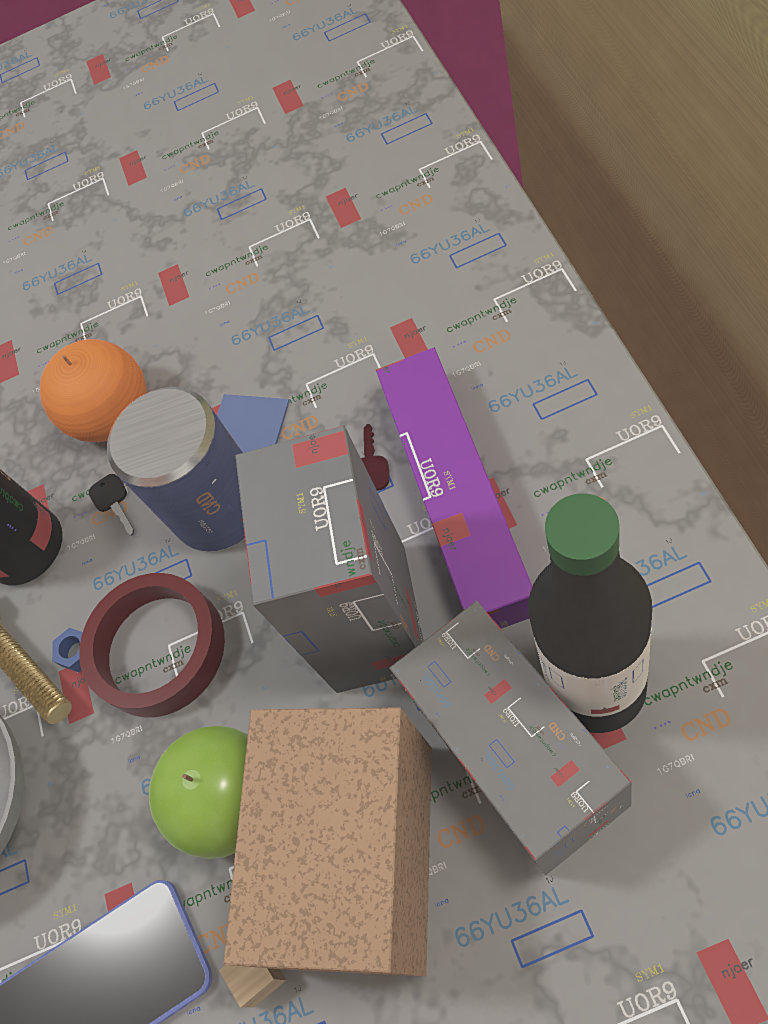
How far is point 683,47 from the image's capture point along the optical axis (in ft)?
2.645

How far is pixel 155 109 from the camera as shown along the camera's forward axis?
0.933m

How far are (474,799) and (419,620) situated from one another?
121mm

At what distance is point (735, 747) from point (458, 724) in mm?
168

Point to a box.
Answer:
(514,737)

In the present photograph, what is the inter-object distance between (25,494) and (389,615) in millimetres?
312

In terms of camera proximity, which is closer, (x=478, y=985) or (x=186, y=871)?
(x=478, y=985)

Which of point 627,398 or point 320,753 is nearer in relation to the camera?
point 320,753

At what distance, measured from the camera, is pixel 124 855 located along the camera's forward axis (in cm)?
61.7

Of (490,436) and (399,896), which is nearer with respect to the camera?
(399,896)

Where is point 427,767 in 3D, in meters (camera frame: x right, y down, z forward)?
(0.026, 0.154, 0.585)

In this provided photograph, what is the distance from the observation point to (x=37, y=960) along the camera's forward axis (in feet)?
1.941

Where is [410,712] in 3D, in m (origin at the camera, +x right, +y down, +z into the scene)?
(0.017, 0.127, 0.617)

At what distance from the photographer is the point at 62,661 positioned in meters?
0.673

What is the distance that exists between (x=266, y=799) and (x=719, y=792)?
0.258 meters

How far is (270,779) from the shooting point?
0.517 m

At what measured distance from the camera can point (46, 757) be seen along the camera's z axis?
659 mm

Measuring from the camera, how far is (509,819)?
0.505 metres
